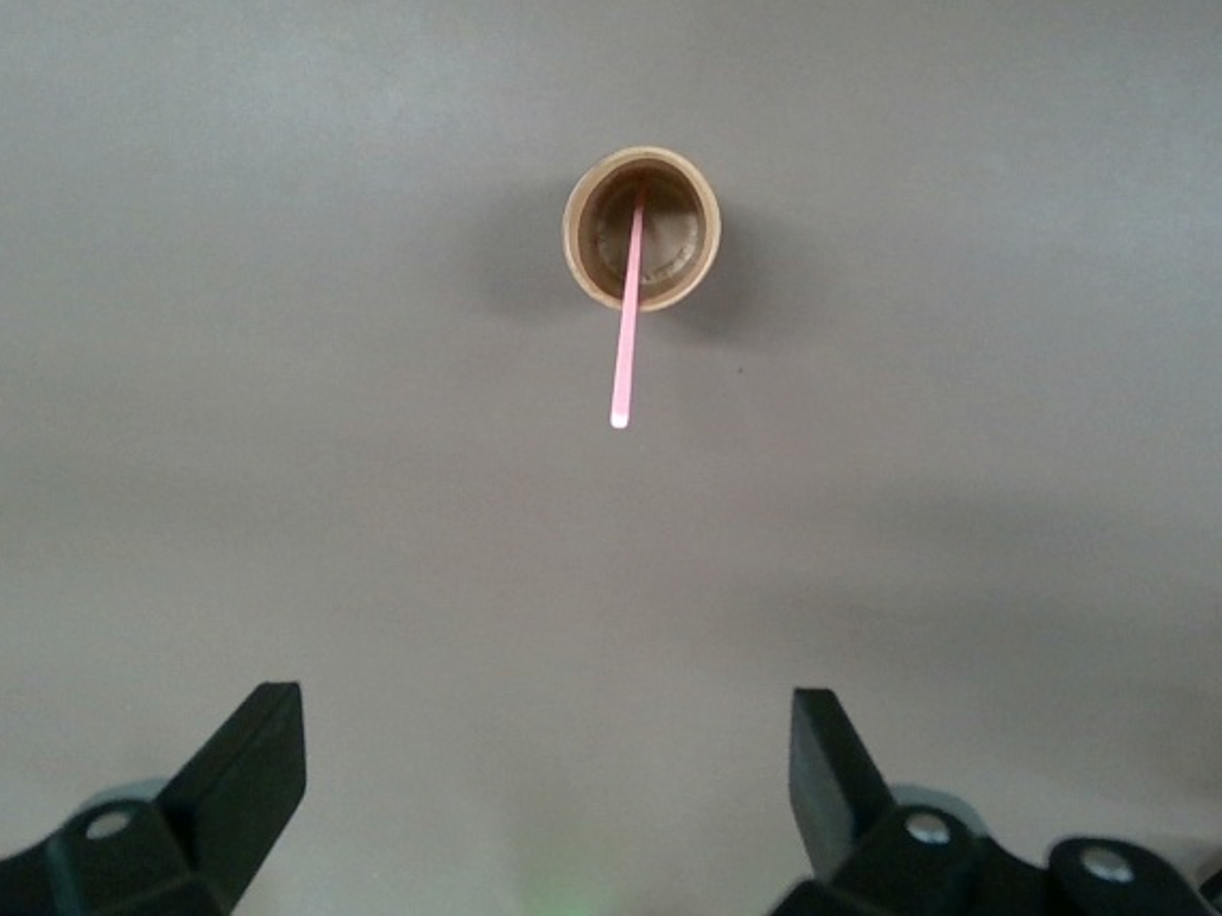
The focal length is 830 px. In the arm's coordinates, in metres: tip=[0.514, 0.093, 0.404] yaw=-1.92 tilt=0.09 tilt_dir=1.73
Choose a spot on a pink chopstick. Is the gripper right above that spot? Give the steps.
Pink chopstick: pixel (636, 230)
Spot straight below the gripper: (638, 396)
Gap right in the picture ≈ 0.003 m
Gap up in the picture ≈ 0.108 m
Picture right, in the arm's axes = (cos(yaw), sin(yaw)) = (cos(-1.92), sin(-1.92)) = (-0.342, -0.940)
Picture up, in the arm's axes = (-sin(yaw), cos(yaw)) = (0.940, -0.342)
Move = gap right * picture right + gap up * picture up = 0.003 * (-0.342, -0.940) + 0.108 * (0.940, -0.342) = (0.100, -0.040) m
New position = tip + move = (0.514, 0.093) + (0.100, -0.040) = (0.614, 0.053) m
Length of the move = sqrt(0.100^2 + (-0.040)^2) = 0.108 m
Lined up (within 0.02 m)? 0.108 >= 0.02, so no
